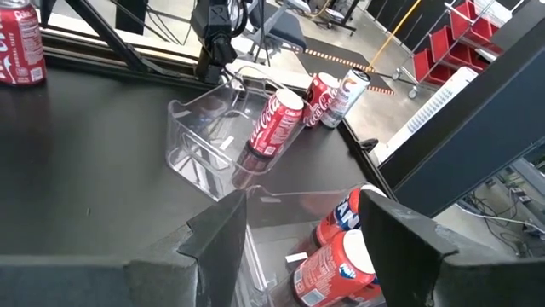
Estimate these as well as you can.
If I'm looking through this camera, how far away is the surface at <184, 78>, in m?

0.585 metres.

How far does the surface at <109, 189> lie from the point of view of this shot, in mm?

377 millimetres.

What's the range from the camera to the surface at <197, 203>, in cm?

42.3 centimetres.

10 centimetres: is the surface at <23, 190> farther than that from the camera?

Yes.

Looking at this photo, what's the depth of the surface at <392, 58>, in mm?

4655 millimetres.

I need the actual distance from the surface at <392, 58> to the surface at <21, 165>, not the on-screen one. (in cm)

513.4 centimetres.

